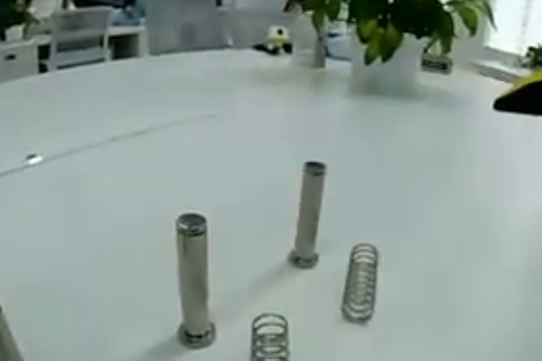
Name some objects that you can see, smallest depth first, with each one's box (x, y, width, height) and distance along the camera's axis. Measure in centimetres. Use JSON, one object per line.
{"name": "silver metal pin", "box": [176, 214, 40, 135], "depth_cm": 16.5}
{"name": "metal spring", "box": [341, 243, 39, 79], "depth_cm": 21.6}
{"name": "silver metal pin", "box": [289, 162, 37, 106], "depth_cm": 22.6}
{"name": "panda figurine", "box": [255, 25, 38, 31], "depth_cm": 120.4}
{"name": "gray mesh chair", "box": [44, 8, 68, 61], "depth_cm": 229.7}

